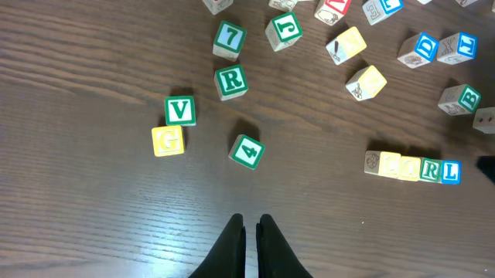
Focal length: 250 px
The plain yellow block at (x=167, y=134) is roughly 3.0 cm across.
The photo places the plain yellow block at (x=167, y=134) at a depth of 26.3 cm.
